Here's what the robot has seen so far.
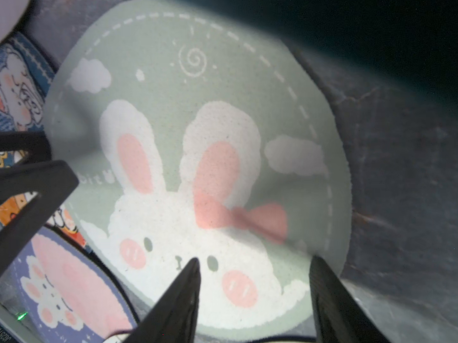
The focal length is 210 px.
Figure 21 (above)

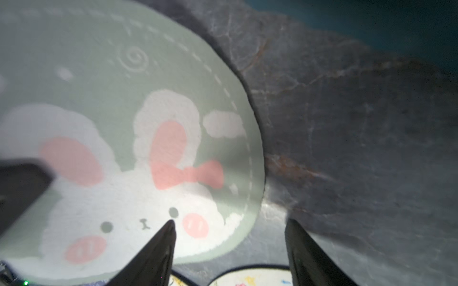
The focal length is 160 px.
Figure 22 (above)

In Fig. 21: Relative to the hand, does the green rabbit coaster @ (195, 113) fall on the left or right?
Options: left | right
left
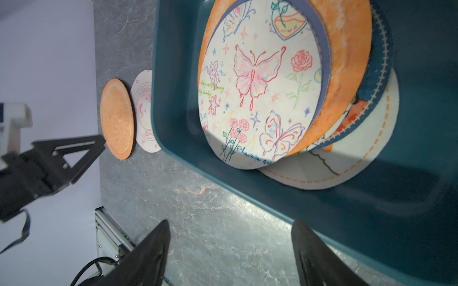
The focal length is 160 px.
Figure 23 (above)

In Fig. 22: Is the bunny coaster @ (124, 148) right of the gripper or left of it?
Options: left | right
left
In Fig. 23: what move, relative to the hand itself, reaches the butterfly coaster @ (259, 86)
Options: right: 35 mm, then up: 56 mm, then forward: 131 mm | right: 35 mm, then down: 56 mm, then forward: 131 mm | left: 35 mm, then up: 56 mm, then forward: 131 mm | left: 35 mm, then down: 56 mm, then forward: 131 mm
right: 35 mm, then up: 56 mm, then forward: 131 mm
